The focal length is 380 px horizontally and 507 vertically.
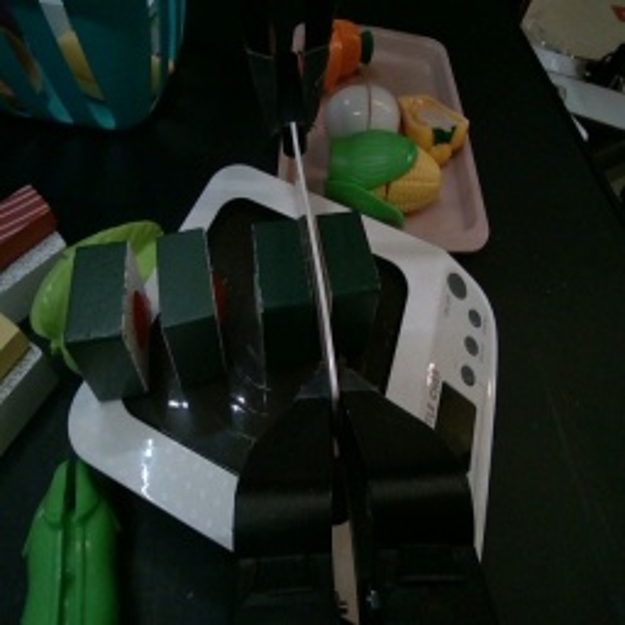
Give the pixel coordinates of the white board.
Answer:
(465, 345)

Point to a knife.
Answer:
(299,184)

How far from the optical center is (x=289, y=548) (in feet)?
0.230

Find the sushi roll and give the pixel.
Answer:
(189, 303)

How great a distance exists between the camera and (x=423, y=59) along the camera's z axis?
1.275 ft
